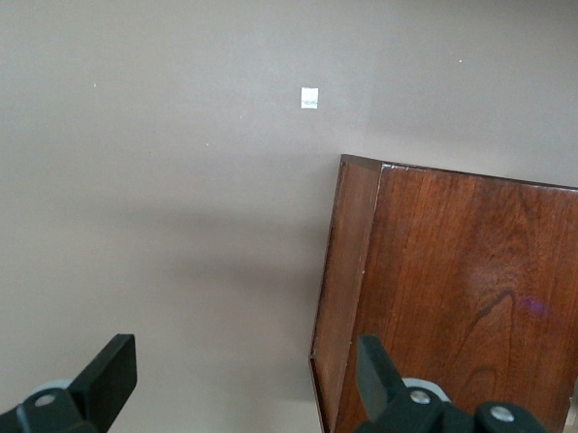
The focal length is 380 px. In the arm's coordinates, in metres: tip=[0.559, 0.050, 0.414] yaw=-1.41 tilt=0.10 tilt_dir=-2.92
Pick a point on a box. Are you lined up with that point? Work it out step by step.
Box: pixel (452, 299)
Where the gripper would land: (262, 193)
Error right in the picture ≈ 0.200 m
Error up in the picture ≈ -0.080 m
Picture right, in the arm's axes = (cos(yaw), sin(yaw)) = (cos(-1.41), sin(-1.41)) = (0.160, -0.987)
Picture up, in the arm's axes = (-sin(yaw), cos(yaw)) = (0.987, 0.160)
Move = error right × picture right + error up × picture up = 0.200 × (0.160, -0.987) + (-0.080) × (0.987, 0.160) = (-0.047, -0.210) m
Goal = tip + move = (0.559, 0.050) + (-0.047, -0.210) = (0.512, -0.160) m
Distance to move = √((-0.047)² + (-0.210)²) = 0.215 m
Lined up (within 0.02 m)? 0.215 ≥ 0.02, so no
